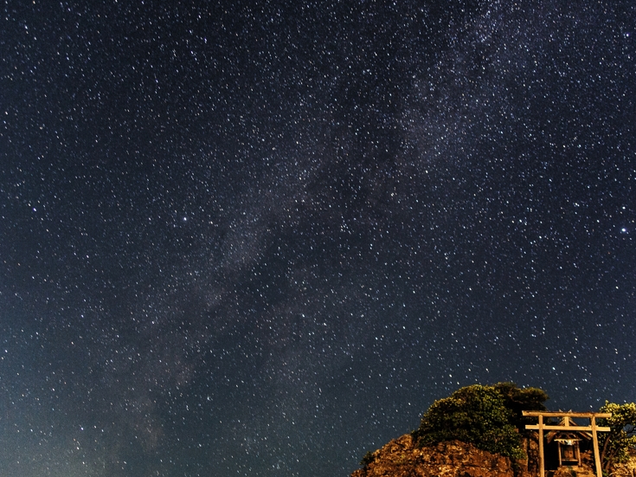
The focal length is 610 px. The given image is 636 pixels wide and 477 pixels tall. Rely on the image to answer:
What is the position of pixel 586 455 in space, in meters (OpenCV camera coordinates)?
(14.88, 12.06, 32.84)

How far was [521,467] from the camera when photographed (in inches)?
1262

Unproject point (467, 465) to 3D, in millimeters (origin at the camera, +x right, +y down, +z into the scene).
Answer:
(8169, 12379, 32509)

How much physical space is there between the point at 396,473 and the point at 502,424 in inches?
259

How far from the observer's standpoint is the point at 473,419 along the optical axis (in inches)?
1346

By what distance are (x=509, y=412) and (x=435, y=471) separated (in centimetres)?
557

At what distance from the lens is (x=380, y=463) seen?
34993mm

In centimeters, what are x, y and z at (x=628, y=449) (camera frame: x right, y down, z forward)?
(1777, 1209, 3380)

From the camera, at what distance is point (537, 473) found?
3178 cm

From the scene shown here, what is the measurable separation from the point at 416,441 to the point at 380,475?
9.61ft

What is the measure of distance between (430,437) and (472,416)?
107 inches

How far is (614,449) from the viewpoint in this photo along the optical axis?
33163 millimetres

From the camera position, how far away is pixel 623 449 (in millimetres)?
33238

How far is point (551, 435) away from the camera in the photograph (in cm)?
3319

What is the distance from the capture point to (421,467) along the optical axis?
33.3m

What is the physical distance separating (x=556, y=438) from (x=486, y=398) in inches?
169

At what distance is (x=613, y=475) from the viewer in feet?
106

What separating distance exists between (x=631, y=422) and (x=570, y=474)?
489 centimetres
